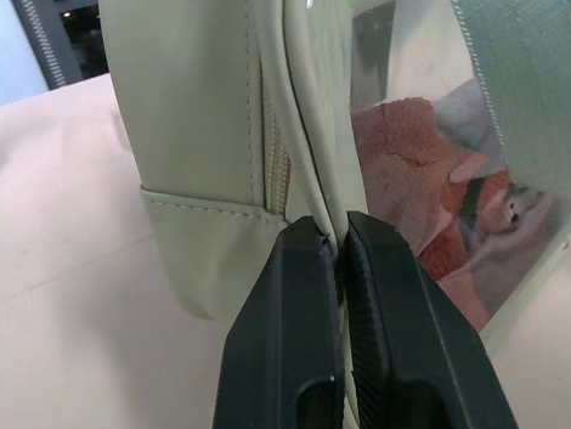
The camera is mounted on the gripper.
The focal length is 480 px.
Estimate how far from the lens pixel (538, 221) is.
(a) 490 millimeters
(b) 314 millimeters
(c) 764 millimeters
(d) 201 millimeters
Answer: d
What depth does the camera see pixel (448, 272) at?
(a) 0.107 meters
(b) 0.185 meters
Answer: b
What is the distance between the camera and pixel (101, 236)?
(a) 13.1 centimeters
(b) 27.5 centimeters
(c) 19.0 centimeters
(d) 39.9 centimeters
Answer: b
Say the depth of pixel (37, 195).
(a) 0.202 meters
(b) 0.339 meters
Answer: b
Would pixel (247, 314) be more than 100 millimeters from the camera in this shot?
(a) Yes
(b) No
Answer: b
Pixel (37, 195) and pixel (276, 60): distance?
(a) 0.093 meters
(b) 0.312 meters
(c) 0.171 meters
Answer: b
